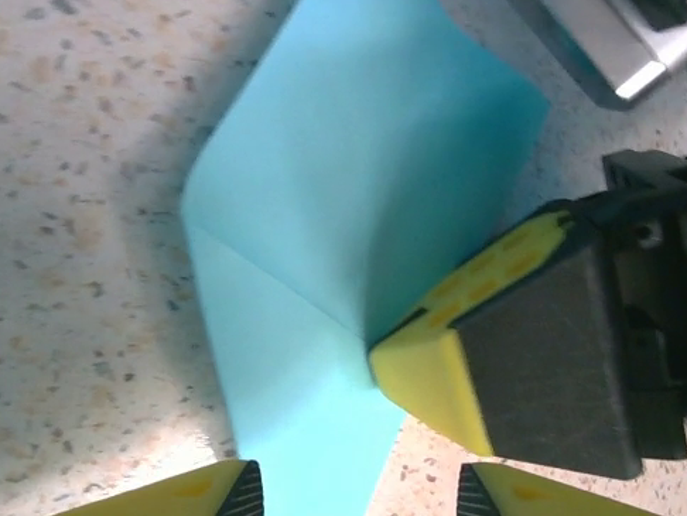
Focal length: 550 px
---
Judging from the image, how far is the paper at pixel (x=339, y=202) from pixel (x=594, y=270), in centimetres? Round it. 7cm
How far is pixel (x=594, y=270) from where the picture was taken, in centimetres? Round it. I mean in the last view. 11cm
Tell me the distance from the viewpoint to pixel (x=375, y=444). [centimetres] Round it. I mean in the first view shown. 16cm
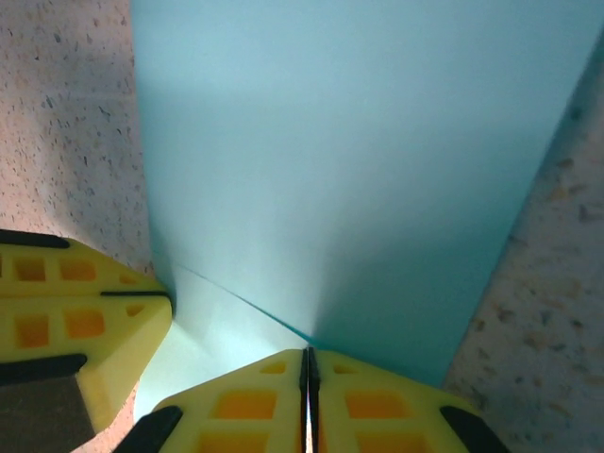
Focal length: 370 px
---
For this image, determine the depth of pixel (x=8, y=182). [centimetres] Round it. 19cm
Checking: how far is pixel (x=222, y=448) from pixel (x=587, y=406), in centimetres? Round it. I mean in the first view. 9cm
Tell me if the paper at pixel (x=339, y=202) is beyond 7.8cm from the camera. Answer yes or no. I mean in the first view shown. yes
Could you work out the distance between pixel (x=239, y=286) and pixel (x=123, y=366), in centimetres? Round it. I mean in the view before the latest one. 3cm
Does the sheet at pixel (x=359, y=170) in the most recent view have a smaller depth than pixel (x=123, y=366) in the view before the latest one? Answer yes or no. yes
